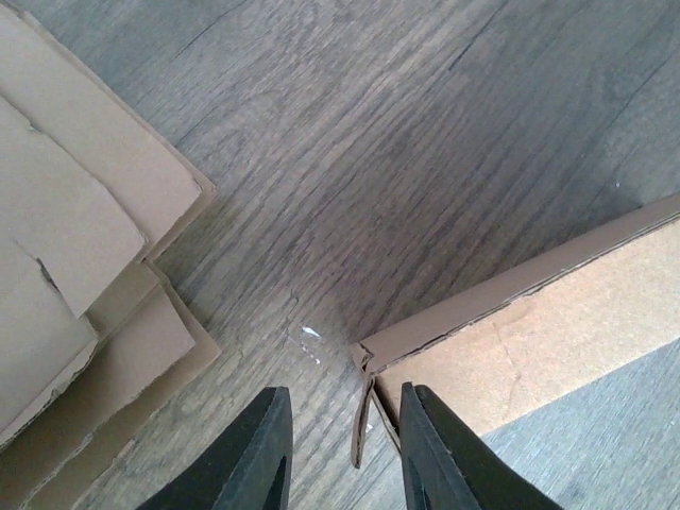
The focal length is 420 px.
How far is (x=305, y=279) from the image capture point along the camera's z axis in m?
0.249

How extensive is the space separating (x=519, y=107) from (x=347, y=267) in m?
0.151

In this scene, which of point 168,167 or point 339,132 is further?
point 339,132

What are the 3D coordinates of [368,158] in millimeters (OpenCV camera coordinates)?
(15, -62, 260)

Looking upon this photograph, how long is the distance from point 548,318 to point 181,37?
27.8 cm

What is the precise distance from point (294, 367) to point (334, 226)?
0.086 meters

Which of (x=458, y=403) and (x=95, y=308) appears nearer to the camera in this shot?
(x=458, y=403)

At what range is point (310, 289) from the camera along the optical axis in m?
0.249

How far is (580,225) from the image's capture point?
0.256 meters

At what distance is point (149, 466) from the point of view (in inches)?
9.20

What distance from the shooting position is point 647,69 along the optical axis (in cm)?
27.0

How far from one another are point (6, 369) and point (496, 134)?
0.320 metres

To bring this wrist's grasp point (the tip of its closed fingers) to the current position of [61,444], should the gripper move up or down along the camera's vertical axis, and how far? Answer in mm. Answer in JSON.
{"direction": "down", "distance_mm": 53}

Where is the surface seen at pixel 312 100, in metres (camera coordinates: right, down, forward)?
(-0.020, -0.101, 0.266)

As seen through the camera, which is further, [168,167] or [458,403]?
[168,167]

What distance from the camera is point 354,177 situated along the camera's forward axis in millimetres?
259

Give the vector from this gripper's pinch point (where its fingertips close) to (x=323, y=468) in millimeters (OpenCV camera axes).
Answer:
(-12, 84, 139)

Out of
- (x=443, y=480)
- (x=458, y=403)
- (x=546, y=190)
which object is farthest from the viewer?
(x=546, y=190)

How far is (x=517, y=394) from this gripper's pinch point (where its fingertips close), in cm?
5.2

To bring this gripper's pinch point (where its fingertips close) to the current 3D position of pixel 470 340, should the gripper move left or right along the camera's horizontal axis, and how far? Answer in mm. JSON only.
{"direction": "right", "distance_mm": 35}

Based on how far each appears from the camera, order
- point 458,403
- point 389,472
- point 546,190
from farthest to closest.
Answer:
point 546,190 > point 389,472 > point 458,403

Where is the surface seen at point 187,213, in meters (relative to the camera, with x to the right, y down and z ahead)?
(-0.087, -0.025, 0.231)

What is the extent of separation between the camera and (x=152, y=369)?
0.201 m

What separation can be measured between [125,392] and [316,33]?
24.1 centimetres

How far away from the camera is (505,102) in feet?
0.873

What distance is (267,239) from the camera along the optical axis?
0.253 metres

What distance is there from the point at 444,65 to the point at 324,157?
0.100 meters
